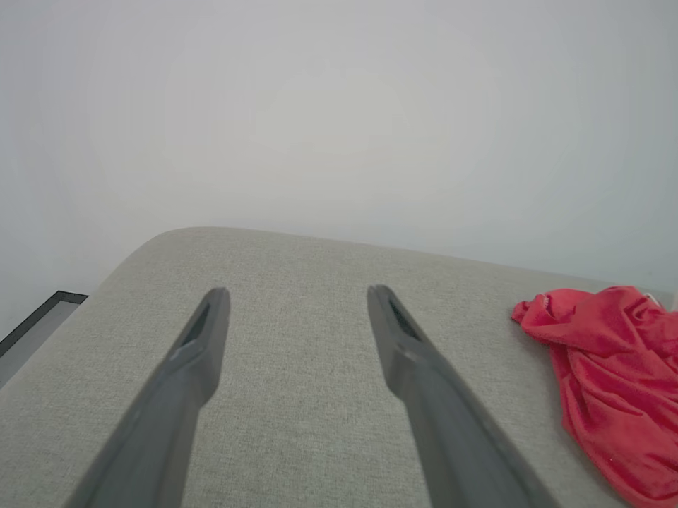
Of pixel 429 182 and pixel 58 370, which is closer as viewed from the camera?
pixel 58 370

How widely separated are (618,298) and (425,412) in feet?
0.986

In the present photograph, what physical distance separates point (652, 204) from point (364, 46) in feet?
1.917

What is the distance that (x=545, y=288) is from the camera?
17.77 inches

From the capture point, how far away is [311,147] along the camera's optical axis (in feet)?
1.913

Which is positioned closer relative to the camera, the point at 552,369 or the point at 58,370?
the point at 58,370

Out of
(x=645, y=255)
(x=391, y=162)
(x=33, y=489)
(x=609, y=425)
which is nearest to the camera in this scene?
(x=33, y=489)

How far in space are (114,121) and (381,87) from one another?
45.9 cm

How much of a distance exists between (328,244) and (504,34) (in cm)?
39.1

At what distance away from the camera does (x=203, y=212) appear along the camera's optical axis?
655mm

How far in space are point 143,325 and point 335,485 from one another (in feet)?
0.717

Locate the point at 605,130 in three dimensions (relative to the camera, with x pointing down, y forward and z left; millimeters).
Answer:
(-198, 580, -424)

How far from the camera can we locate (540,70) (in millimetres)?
527

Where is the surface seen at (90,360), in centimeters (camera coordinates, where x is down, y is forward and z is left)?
(9.3, 27.3, 21.3)

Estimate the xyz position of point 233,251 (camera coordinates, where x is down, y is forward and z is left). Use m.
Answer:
(-0.002, 0.439, 0.138)

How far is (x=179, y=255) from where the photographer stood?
16.58 inches

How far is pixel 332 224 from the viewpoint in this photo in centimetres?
66.5

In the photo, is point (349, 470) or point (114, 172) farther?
point (114, 172)

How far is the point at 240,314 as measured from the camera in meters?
0.335

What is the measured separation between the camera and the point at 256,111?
55.0 centimetres

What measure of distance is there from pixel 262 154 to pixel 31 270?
2.030ft

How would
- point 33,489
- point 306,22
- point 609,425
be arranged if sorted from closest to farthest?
1. point 33,489
2. point 609,425
3. point 306,22

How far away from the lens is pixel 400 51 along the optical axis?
0.507 metres
